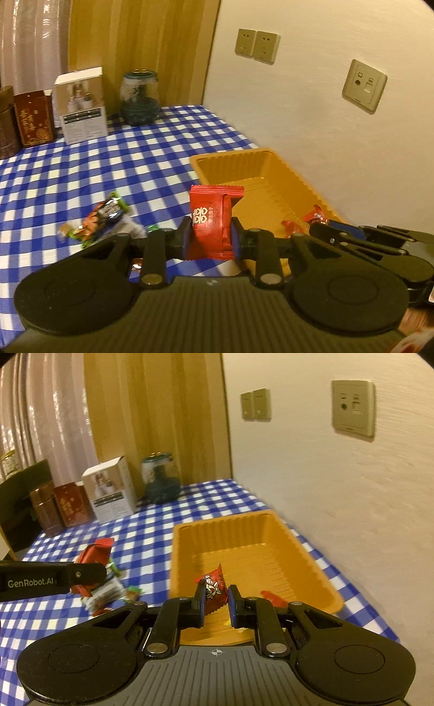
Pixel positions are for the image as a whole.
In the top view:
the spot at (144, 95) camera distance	534 millimetres
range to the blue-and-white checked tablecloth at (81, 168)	403 millimetres
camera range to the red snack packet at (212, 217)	143 millimetres
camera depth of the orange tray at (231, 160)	424 millimetres
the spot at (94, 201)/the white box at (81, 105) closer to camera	The spot at (94, 201)
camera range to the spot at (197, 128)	629 millimetres
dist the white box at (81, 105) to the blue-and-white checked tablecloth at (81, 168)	169 millimetres
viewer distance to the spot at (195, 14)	544 millimetres
